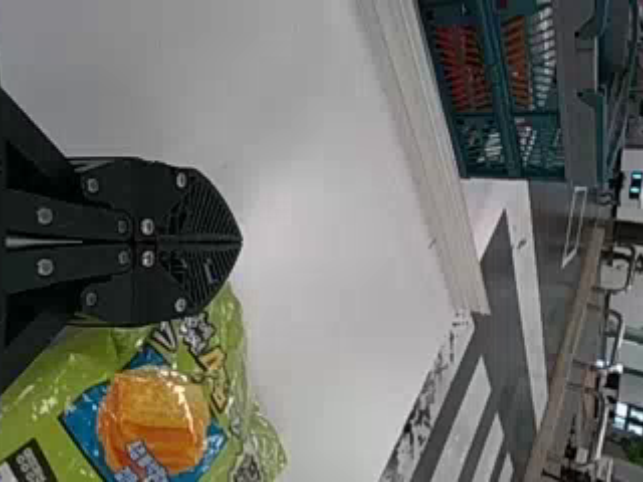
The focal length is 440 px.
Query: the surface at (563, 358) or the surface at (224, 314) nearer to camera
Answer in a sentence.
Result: The surface at (224, 314) sits closer.
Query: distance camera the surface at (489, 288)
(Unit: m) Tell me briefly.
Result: 3.03 meters from the camera.
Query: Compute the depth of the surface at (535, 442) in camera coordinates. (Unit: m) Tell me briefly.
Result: About 5.41 meters from the camera.
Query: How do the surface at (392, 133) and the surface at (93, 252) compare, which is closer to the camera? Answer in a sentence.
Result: The surface at (93, 252) is closer to the camera.
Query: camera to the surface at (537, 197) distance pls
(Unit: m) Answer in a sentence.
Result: The camera is 3.78 meters from the surface at (537, 197).
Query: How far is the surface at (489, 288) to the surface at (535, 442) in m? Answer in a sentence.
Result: It comes to 3.68 meters.
